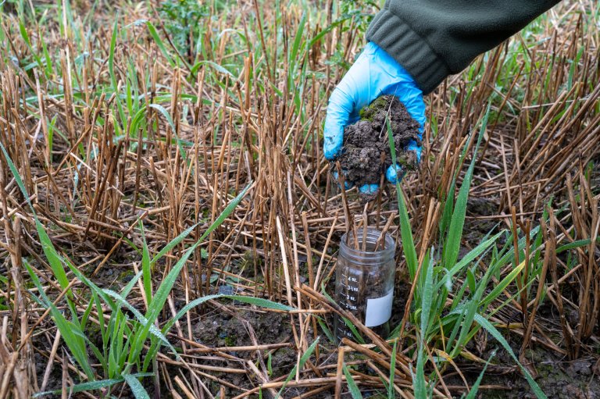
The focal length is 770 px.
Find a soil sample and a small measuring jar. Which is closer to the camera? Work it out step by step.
Soil sample: pixel (376, 142), depth ≈ 75.2 cm
Small measuring jar: pixel (365, 281), depth ≈ 67.7 cm
Comparison: 67.7 < 75.2
Answer: small measuring jar
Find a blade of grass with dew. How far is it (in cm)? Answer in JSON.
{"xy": [175, 274], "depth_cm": 61.8}
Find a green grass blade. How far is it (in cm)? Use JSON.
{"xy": [462, 208], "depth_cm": 66.2}
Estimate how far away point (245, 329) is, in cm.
70.6
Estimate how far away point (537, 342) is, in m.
0.699
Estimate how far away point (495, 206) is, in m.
0.881
